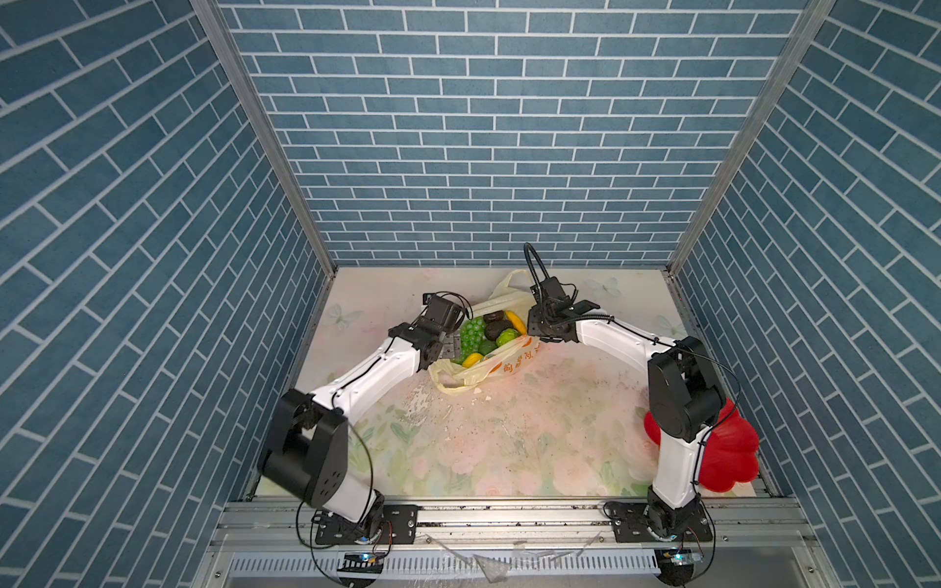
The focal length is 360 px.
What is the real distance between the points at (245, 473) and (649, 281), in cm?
126.8
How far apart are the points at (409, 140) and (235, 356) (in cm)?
65.7
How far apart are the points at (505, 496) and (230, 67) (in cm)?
110.6
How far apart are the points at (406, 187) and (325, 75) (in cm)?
31.8
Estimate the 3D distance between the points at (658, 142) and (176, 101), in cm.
104.4
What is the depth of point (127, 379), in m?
0.559
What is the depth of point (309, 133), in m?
0.913
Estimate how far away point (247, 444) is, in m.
0.850
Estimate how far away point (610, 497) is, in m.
0.798
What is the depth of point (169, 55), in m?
0.638
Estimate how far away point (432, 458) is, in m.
0.840
